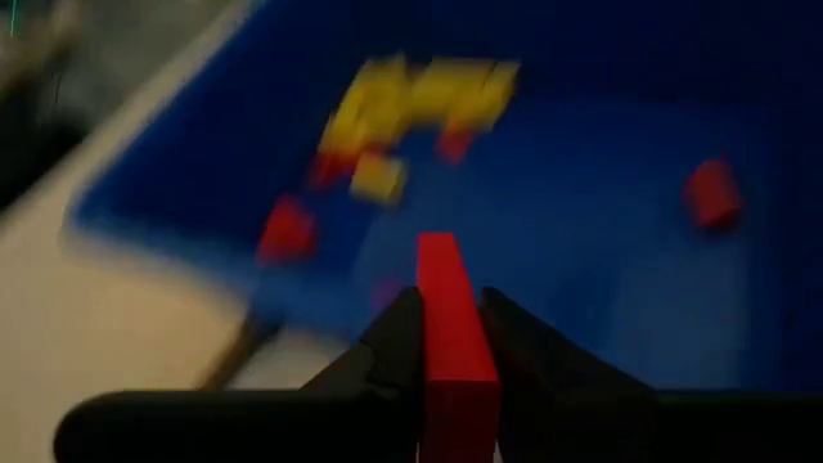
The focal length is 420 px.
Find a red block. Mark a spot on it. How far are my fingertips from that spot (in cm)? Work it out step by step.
Where the fingertips would meet: at (453, 307), depth ≈ 11.0 cm
Red block: at (713, 197), depth ≈ 39.6 cm
Forward = object depth - fingertip depth = 39.6 - 11.0 = 28.6 cm
Right of the fingertips ≈ 27.7 cm
Down from the fingertips ≈ -5.5 cm
Straight-line distance = √(forward² + right² + down²) = √(28.6² + 27.7² + (-5.5)²) = 40.2 cm
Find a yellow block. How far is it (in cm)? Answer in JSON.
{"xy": [378, 180], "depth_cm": 53.4}
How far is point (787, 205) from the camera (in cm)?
36.0
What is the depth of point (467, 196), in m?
0.504
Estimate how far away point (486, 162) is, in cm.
52.1
